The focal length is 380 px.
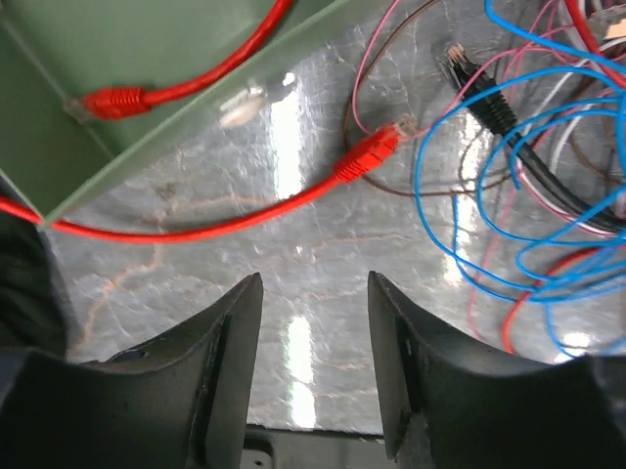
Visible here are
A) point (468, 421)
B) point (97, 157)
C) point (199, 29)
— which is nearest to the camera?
point (468, 421)

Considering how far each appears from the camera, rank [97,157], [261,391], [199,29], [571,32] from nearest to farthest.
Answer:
[571,32], [199,29], [97,157], [261,391]

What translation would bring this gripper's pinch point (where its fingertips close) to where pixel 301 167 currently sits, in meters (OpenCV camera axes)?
(-0.007, -0.054, 0.048)

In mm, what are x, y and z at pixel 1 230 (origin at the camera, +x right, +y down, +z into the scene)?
(-182, -3, 218)

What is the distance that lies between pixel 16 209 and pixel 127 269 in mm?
67

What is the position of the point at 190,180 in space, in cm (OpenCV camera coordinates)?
(-7.0, -3.0, 20.8)

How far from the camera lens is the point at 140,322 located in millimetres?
258

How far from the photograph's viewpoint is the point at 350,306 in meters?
0.232

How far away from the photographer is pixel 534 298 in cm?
21.3

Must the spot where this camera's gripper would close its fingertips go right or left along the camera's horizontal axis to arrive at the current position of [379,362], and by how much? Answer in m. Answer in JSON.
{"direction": "right", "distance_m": 0.021}

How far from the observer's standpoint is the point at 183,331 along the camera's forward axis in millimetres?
89

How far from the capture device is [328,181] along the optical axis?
0.193m

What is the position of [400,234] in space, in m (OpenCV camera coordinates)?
(0.044, -0.001, 0.208)

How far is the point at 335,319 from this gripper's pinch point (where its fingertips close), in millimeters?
95

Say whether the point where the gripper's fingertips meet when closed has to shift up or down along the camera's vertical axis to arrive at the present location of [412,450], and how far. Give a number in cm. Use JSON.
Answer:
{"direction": "down", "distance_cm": 2.7}

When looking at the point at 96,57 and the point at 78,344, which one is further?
the point at 78,344

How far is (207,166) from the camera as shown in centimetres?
20.3

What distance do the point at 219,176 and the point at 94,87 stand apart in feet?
0.244

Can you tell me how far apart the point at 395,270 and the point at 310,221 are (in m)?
0.056

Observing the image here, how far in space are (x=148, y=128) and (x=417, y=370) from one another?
179 millimetres

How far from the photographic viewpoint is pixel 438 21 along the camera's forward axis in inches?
6.37

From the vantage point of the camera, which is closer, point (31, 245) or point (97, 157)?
point (97, 157)

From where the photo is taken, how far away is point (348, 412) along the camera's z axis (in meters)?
0.272

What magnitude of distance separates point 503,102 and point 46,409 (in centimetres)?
18.0

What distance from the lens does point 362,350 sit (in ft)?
0.806

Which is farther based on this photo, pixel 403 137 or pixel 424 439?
pixel 403 137

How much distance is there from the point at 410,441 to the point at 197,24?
0.597ft
